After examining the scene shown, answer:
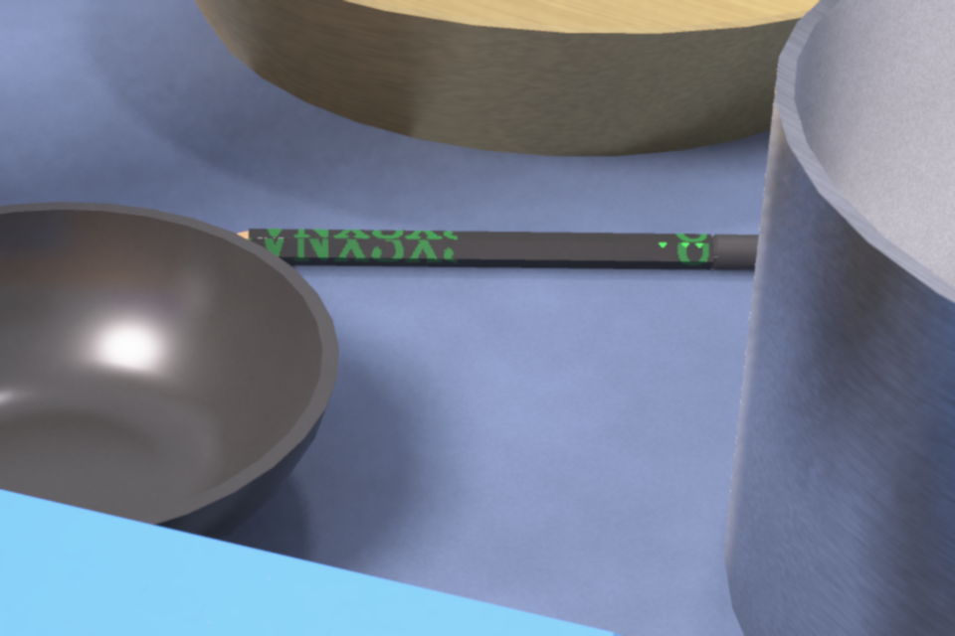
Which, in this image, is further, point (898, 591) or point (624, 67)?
point (624, 67)

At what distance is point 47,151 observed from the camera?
492 millimetres

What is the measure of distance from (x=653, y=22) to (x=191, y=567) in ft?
1.019

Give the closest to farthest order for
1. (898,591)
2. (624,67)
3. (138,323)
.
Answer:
(898,591) < (138,323) < (624,67)

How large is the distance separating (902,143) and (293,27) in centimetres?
15.9

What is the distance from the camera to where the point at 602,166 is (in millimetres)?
498

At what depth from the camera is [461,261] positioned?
0.454m

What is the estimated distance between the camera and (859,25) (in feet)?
1.209

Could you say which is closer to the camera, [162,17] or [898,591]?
[898,591]

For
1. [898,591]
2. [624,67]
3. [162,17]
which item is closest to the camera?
[898,591]

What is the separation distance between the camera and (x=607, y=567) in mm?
374

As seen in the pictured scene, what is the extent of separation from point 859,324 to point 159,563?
0.347 feet

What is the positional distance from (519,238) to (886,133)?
0.094 metres

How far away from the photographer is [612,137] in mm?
495

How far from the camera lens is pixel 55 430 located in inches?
15.52

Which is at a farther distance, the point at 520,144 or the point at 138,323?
the point at 520,144

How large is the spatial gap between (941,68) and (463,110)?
13.3 centimetres

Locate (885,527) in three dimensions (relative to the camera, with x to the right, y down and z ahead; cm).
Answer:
(6.1, 3.1, 30.6)

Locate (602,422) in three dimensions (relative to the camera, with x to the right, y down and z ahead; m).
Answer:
(0.025, 0.021, 0.411)

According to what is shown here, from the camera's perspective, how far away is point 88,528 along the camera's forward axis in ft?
0.948

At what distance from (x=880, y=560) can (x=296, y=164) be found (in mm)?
223

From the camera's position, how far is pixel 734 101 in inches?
19.44

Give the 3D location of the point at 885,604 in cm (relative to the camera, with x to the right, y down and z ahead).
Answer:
(6.2, 4.4, 31.2)
